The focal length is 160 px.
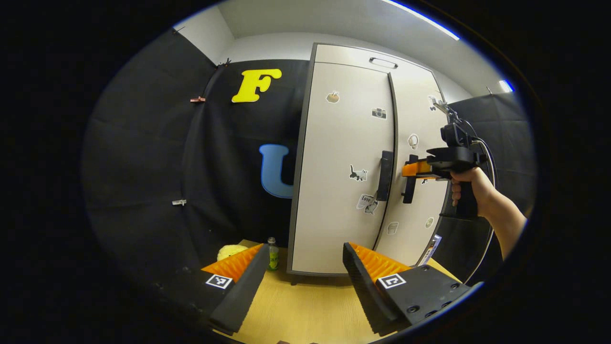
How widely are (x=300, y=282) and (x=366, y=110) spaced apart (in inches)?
31.38

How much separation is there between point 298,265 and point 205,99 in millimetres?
1113

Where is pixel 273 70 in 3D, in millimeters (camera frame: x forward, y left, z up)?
(752, 202, 757)

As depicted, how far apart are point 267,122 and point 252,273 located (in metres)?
0.822

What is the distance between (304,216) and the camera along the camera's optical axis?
422mm

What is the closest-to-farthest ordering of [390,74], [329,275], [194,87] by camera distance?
[390,74]
[329,275]
[194,87]

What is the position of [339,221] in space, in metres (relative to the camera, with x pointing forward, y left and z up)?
(0.416, -0.100, -0.155)

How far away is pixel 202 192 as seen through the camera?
776 mm

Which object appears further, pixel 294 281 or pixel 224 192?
pixel 224 192

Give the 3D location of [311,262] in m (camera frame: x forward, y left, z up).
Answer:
(0.438, -0.024, -0.336)

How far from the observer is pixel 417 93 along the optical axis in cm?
35.4

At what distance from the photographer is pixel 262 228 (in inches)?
33.01

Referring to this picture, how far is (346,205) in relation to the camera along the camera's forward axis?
41.0 cm

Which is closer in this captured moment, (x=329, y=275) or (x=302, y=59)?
(x=329, y=275)

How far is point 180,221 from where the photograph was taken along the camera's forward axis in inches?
26.60

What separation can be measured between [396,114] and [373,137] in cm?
12.6

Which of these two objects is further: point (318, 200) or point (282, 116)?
point (282, 116)

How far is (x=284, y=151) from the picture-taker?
788mm

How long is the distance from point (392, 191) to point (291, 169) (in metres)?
0.526

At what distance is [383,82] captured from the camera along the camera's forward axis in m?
0.369

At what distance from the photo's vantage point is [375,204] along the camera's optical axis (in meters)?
0.402

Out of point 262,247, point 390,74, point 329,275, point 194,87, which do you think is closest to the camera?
point 262,247

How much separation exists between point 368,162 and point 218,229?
975 mm
